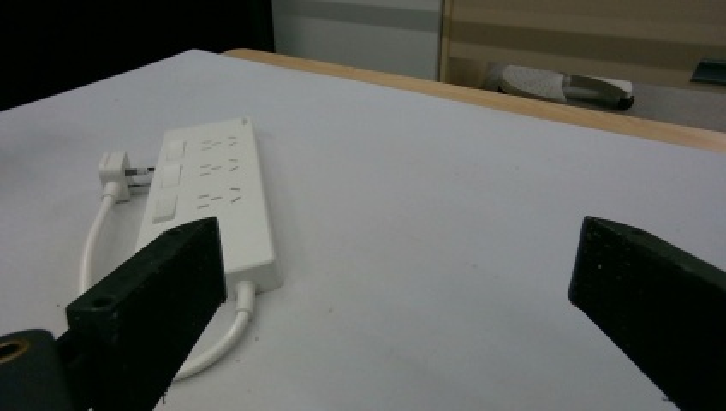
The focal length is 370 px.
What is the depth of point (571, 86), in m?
1.719
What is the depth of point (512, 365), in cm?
18.7
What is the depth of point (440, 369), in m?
0.188
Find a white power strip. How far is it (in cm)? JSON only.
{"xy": [208, 177], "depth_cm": 29.4}
